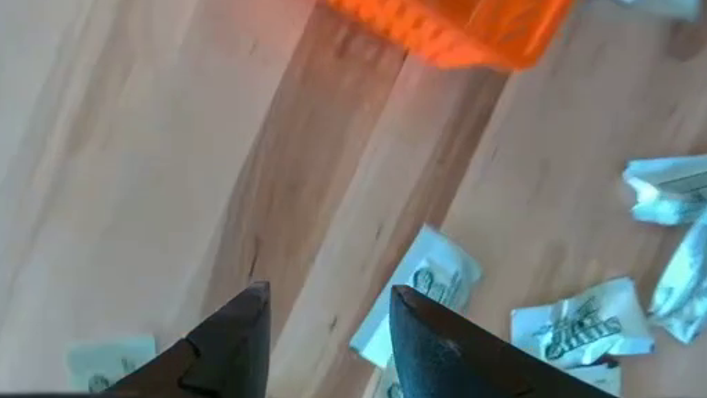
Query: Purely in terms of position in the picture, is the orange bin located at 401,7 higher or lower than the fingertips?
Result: higher
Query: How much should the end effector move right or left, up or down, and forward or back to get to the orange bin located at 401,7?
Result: 2.3 cm right, 7.4 cm up and 6.1 cm forward
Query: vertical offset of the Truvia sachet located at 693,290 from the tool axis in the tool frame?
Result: 3.5 cm down
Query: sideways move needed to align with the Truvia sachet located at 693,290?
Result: 16.4 cm right
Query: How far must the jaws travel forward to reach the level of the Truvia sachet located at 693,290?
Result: 7.7 cm
